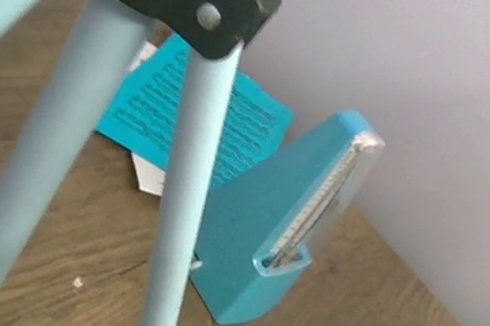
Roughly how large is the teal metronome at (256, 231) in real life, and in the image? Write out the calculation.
Actual span: about 20.7 cm
Endpoints: (202, 298), (354, 112)
Span in pixels = sqrt((354 - 202)^2 + (298 - 112)^2) = 240 px
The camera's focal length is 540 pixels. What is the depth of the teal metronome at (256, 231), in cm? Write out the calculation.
Distance = focal length * actual span / span in pixels = 540 * 20.7 / 240 = 46.6 cm
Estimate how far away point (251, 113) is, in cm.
75.4
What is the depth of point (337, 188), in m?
0.43
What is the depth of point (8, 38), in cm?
56.2
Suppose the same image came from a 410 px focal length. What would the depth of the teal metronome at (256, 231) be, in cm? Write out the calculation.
Distance = focal length * actual span / span in pixels = 410 * 20.7 / 240 = 35.4 cm
